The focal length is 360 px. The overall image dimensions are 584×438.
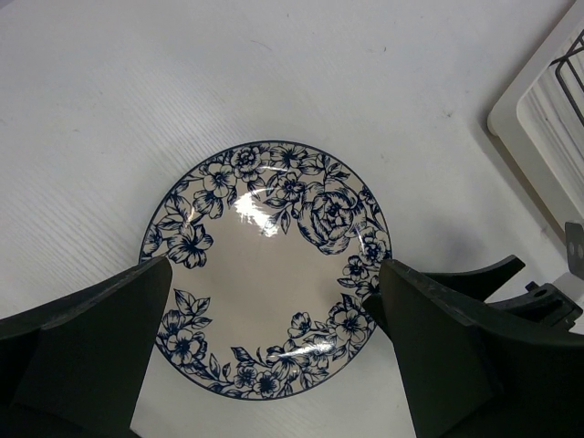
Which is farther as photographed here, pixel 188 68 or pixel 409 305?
pixel 188 68

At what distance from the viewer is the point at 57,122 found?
0.255m

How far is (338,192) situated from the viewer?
316 mm

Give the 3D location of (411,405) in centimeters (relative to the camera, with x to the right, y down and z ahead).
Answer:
(4.1, 6.0, 11.7)

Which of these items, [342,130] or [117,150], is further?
[342,130]

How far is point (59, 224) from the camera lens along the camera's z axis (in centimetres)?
25.9

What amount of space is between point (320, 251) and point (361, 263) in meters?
0.042

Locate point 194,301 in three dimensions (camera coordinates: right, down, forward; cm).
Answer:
(-7.6, 6.2, 28.8)

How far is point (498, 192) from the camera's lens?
38.7cm

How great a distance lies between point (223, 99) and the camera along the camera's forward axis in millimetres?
290

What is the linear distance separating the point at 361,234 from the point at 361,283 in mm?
46

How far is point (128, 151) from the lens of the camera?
0.270 metres

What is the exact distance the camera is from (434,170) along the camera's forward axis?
0.359 meters

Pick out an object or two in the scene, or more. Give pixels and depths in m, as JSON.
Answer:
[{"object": "plate", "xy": [265, 274], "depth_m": 0.306}]

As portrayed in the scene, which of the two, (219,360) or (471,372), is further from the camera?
(219,360)

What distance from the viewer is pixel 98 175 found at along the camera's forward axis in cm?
26.5

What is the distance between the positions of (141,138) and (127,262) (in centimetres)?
9.7

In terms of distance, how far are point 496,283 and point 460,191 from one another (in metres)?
0.106
